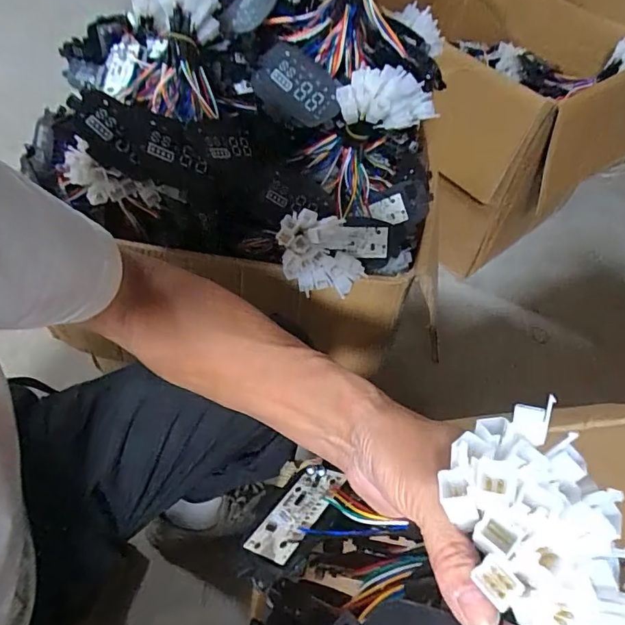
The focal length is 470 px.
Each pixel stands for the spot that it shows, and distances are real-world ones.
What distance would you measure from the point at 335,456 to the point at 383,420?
4.9 cm

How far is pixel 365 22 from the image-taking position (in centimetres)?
57.0

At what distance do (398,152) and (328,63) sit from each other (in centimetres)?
15.8

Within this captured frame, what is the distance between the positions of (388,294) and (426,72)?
27.3 cm

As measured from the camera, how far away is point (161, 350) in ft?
1.235

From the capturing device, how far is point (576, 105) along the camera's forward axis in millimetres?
843

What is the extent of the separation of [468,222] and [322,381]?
0.840 meters

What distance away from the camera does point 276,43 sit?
1.859 feet

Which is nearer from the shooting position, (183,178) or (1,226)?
(1,226)

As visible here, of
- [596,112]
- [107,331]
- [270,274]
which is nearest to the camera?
[107,331]

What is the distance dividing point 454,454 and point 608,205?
58.21 inches

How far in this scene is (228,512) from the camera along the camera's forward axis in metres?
0.717

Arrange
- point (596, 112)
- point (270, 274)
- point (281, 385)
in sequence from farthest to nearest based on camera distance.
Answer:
point (596, 112), point (270, 274), point (281, 385)

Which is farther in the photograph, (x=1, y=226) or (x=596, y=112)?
(x=596, y=112)

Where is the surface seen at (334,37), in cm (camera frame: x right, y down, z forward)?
(2.7, -33.0, 56.1)

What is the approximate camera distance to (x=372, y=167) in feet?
2.110

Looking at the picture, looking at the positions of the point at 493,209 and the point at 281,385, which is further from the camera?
the point at 493,209

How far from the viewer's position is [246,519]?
725 millimetres

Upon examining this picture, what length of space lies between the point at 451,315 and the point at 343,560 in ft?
2.895

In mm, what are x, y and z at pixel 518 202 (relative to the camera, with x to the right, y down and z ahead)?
(418, -223, 941)

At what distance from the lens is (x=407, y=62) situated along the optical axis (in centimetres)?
54.2

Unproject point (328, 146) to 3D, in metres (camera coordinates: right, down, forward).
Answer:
(0.020, -0.209, 0.590)

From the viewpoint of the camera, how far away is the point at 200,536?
2.383ft
